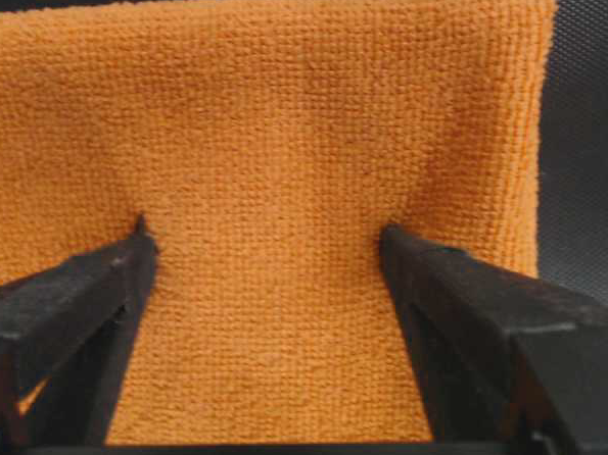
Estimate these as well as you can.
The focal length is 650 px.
Work out how far the surface at [375, 88] is from the camera's viewpoint.
Answer: 15.5 centimetres
Distance of the surface at [197, 248] relative to the surface at [571, 177]?
Answer: 9.1 centimetres
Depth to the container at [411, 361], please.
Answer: I don't see the container anywhere in the frame.
Find the towel. Give the pixel, then the depth in centimetres.
Answer: [278, 112], 15.6 centimetres
